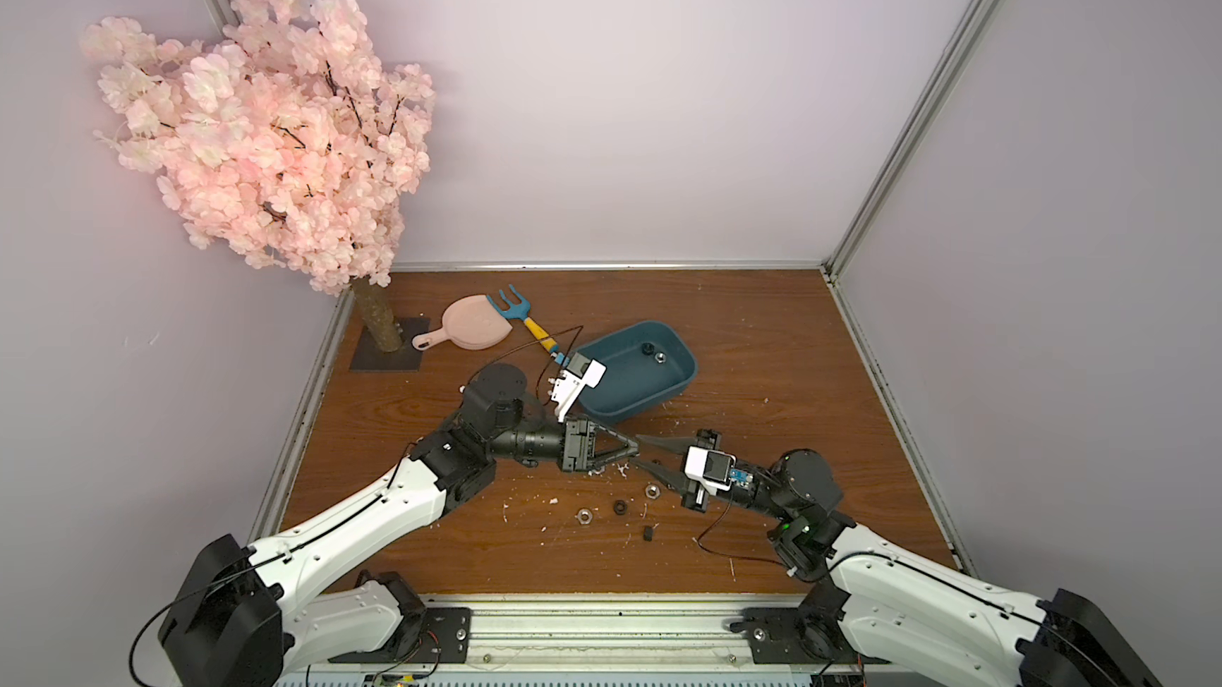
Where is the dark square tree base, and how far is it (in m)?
(408, 357), 1.073 m
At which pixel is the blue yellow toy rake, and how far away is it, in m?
(514, 307), 1.148 m
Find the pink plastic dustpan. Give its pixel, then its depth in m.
(470, 322), 1.135 m
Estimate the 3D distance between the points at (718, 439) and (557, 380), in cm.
21.4
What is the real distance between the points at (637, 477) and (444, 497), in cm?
45.4
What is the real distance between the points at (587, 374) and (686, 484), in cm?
17.8
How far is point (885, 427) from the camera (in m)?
0.963
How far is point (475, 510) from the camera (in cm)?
87.5
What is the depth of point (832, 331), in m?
1.124
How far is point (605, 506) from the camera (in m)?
0.872
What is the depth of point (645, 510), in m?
0.868
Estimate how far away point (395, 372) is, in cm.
106.4
